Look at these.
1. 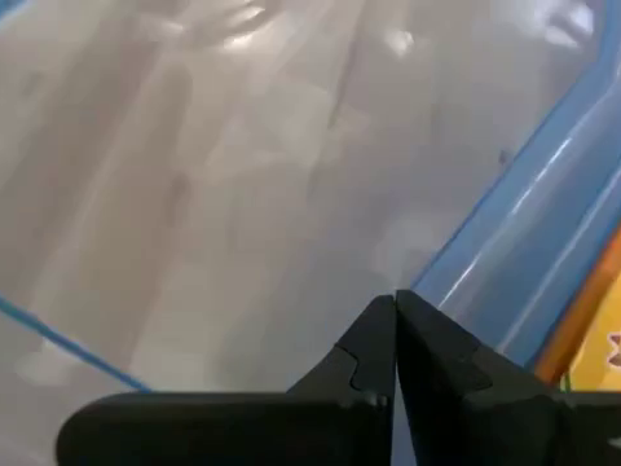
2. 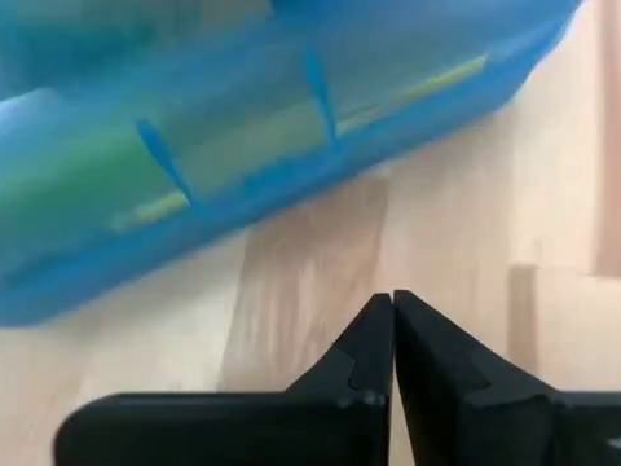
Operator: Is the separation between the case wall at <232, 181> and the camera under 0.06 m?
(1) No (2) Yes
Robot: (1)
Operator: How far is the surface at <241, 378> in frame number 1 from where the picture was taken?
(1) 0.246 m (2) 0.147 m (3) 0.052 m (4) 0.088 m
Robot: (2)
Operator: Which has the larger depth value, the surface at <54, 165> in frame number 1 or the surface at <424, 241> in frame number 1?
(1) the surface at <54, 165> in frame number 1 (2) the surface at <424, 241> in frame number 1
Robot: (1)
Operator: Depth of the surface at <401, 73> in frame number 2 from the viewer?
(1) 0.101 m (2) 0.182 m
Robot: (1)
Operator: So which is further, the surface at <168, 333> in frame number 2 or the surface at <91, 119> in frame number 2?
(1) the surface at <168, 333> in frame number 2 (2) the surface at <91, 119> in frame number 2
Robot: (1)
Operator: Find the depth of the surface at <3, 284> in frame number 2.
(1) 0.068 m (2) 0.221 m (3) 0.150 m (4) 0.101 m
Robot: (4)
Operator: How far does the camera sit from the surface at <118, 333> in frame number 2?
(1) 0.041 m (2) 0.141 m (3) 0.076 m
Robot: (2)
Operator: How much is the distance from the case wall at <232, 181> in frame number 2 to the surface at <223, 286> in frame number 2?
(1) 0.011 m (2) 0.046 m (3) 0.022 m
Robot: (2)
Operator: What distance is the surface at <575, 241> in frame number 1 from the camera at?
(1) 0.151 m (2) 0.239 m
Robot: (1)
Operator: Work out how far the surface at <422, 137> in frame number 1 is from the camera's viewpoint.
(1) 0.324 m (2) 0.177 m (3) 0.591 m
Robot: (2)
